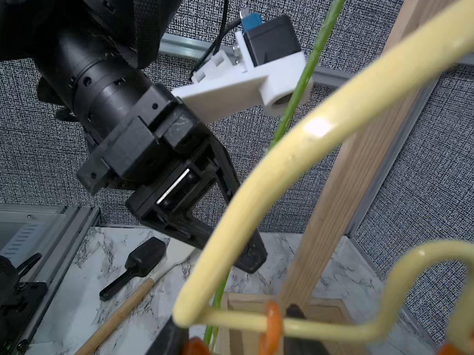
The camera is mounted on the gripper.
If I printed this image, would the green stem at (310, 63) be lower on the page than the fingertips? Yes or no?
no
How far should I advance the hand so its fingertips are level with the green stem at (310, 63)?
8.7 cm
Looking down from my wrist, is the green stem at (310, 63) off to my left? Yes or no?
no
